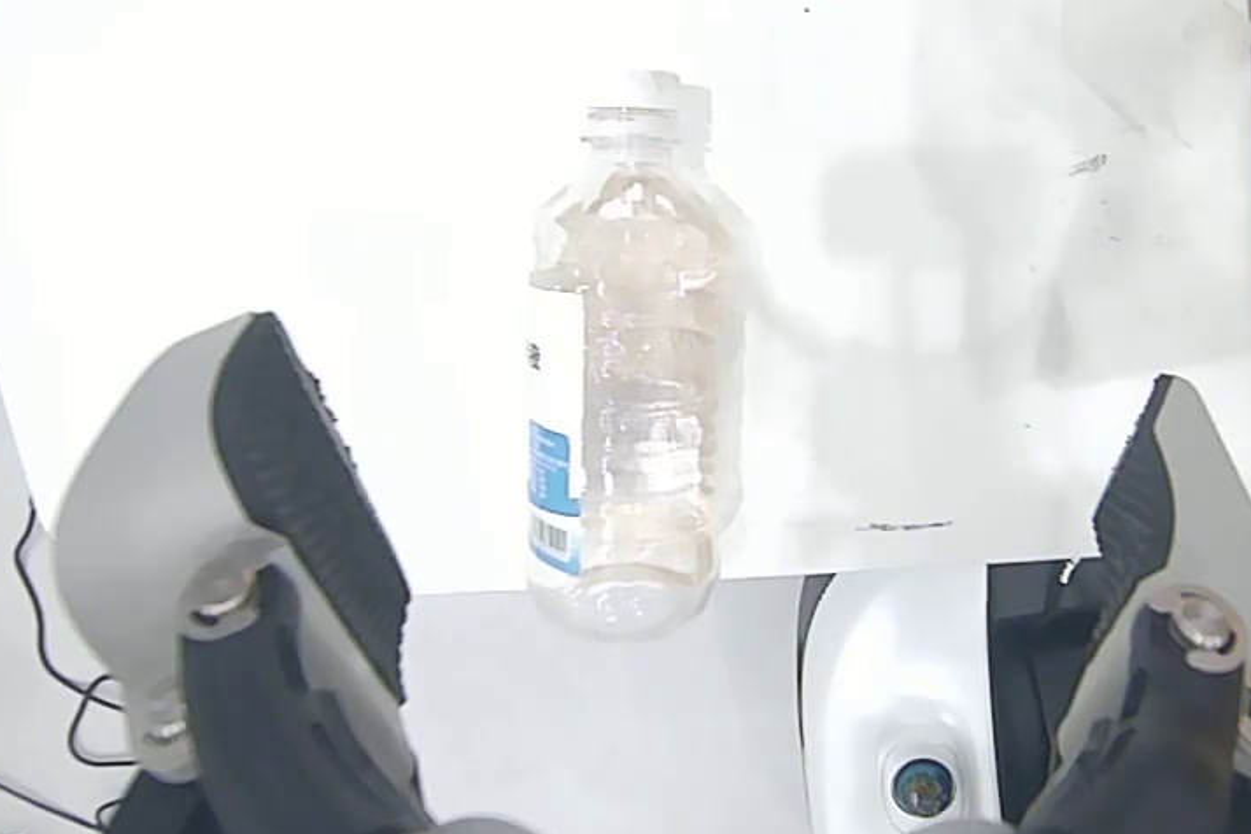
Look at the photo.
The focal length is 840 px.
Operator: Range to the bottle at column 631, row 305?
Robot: 10.6 in, roughly.
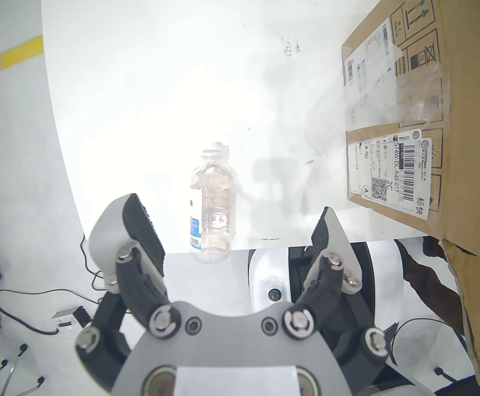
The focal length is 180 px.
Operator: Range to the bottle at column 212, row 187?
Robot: 10.6 in, roughly.
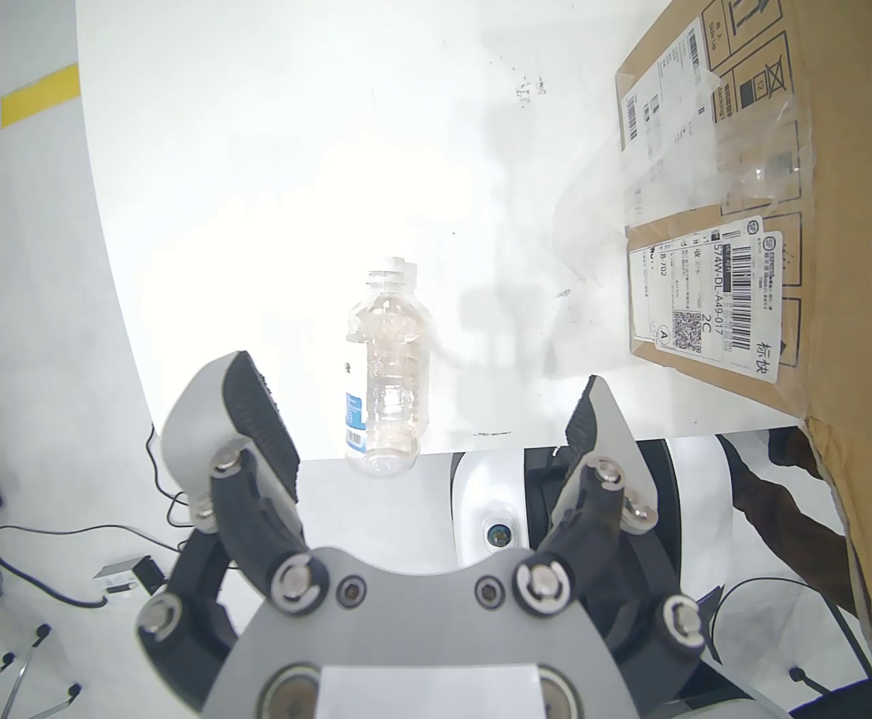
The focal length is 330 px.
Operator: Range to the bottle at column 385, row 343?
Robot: 10.6 in, roughly.
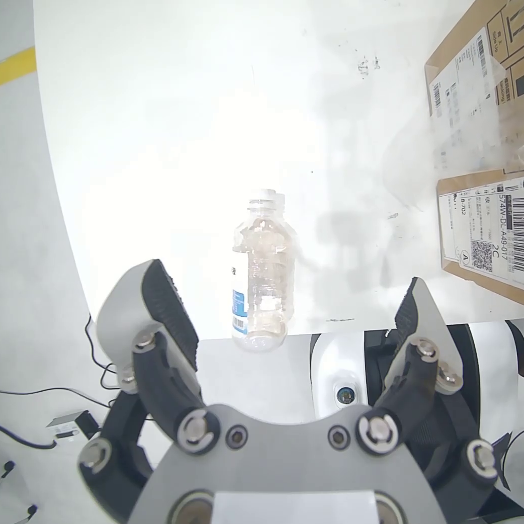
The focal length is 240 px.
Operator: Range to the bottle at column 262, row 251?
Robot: 10.4 in, roughly.
